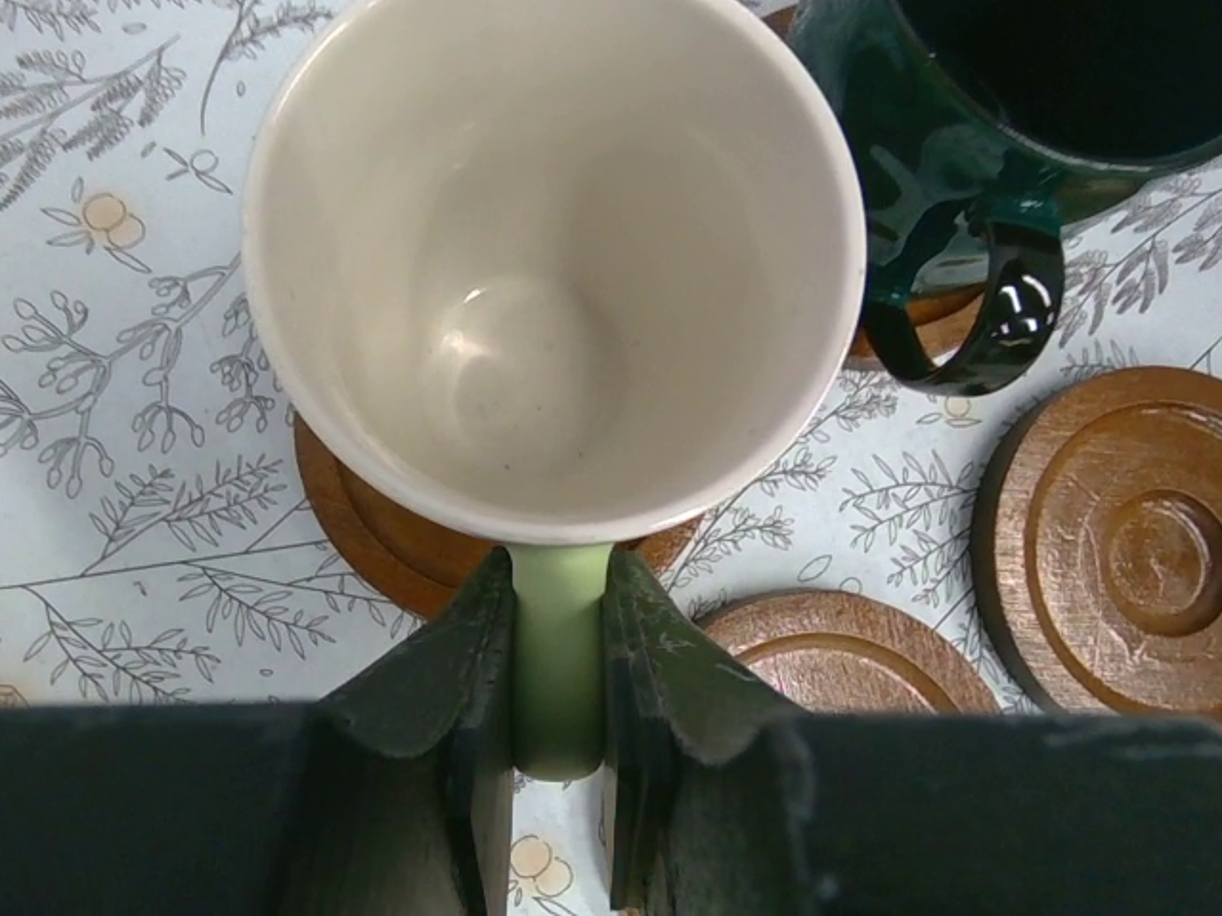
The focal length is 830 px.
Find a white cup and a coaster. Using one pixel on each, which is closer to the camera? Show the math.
White cup: pixel (553, 222), depth ≈ 15.6 cm
Coaster: pixel (1161, 528), depth ≈ 23.0 cm
Comparison: 15.6 < 23.0
Closer: white cup
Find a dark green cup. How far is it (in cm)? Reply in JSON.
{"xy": [970, 152], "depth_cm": 15.1}
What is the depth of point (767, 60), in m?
0.111
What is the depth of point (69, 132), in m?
0.220
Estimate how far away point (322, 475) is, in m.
0.205
